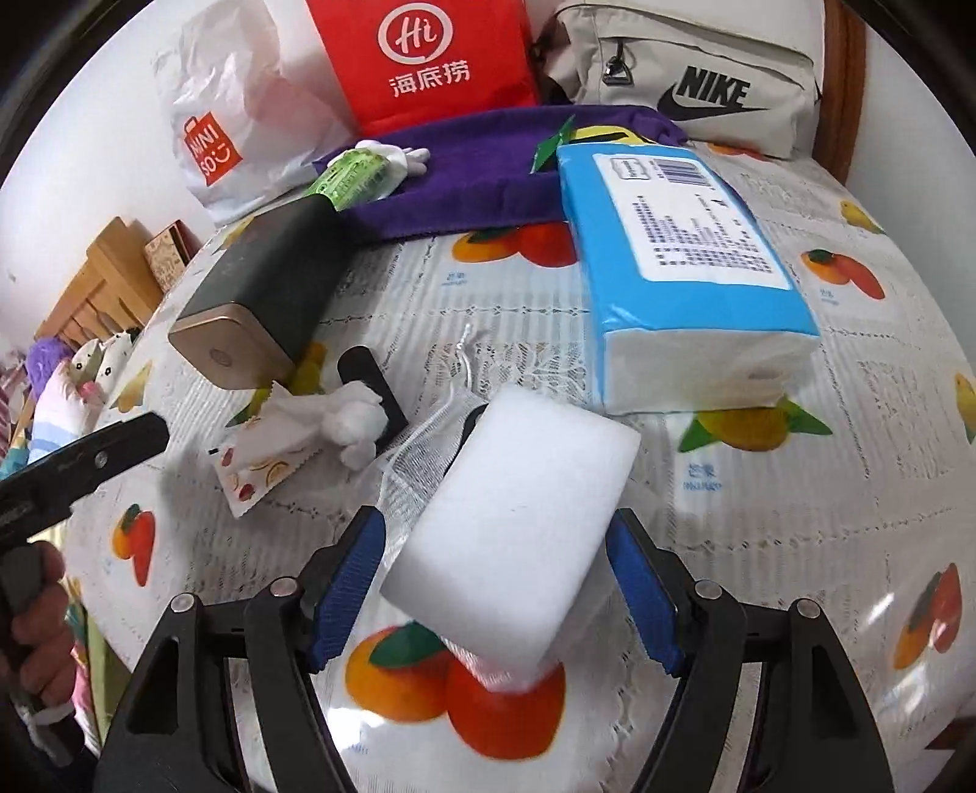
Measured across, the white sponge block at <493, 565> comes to 49 millimetres.
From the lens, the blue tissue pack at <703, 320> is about 104 millimetres away.
